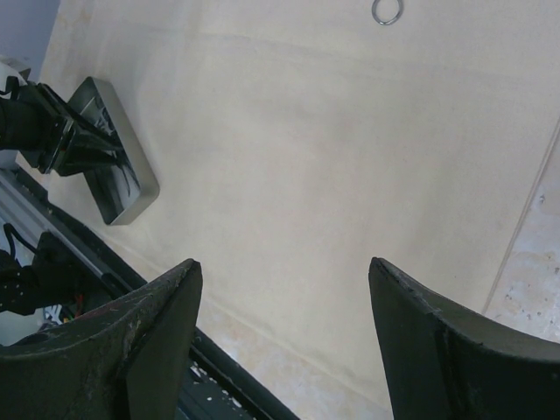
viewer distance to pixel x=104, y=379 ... 7.3 centimetres.
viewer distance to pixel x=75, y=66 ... 58.7 centimetres.
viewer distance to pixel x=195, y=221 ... 46.3 centimetres.
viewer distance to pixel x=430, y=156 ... 32.9 centimetres.
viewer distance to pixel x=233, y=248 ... 43.5 centimetres.
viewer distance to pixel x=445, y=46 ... 32.3 centimetres.
